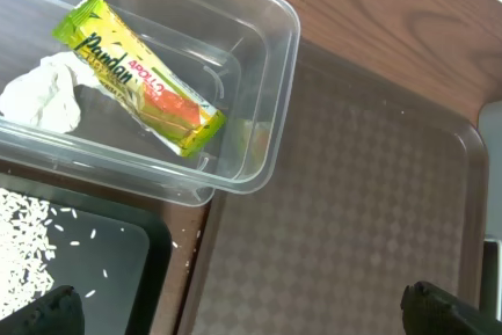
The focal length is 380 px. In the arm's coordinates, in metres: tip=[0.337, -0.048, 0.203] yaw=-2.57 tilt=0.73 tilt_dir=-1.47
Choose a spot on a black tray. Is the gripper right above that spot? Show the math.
Black tray: pixel (128, 281)
Spot straight below the gripper: (134, 260)
Error right in the picture ≈ -0.005 m
Error up in the picture ≈ -0.015 m
Picture right, in the arm's axes = (cos(yaw), sin(yaw)) = (cos(-2.57), sin(-2.57)) = (-0.841, -0.541)
Picture up, in the arm's axes = (-sin(yaw), cos(yaw)) = (0.541, -0.841)
Move = error right × picture right + error up × picture up = -0.005 × (-0.841, -0.541) + (-0.015) × (0.541, -0.841) = (-0.004, 0.015) m
Goal = tip + move = (0.337, -0.048) + (-0.004, 0.015) = (0.333, -0.033) m
Length of the move = √((-0.004)² + 0.015²) = 0.016 m
Lined up (within 0.02 m)? 0.016 < 0.02, so yes
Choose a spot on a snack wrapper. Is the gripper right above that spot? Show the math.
Snack wrapper: pixel (139, 75)
Spot straight below the gripper: (134, 260)
Error right in the picture ≈ -0.007 m
Error up in the picture ≈ 0.140 m
Picture right, in the arm's axes = (cos(yaw), sin(yaw)) = (cos(-2.57), sin(-2.57)) = (-0.841, -0.541)
Picture up, in the arm's axes = (-sin(yaw), cos(yaw)) = (0.541, -0.841)
Move = error right × picture right + error up × picture up = -0.007 × (-0.841, -0.541) + 0.140 × (0.541, -0.841) = (0.082, -0.114) m
Goal = tip + move = (0.337, -0.048) + (0.082, -0.114) = (0.419, -0.162) m
Length of the move = √(0.082² + (-0.114)²) = 0.140 m
Lined up (within 0.02 m)? 0.140 ≥ 0.02, so no
